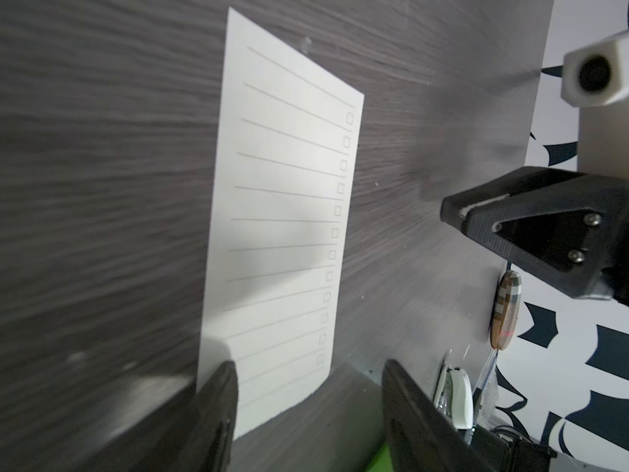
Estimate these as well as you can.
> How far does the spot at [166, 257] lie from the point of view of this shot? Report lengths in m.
Depth: 0.073 meters.
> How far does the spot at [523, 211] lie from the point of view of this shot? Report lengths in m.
Depth: 0.148 meters.
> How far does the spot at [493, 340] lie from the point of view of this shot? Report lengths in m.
Depth: 0.577 meters.
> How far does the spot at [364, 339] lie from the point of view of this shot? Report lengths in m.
Depth: 0.171 meters.
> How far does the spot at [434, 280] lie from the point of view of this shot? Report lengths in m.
Depth: 0.254 meters.
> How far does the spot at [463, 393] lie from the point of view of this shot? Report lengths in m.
Depth: 0.316 meters.
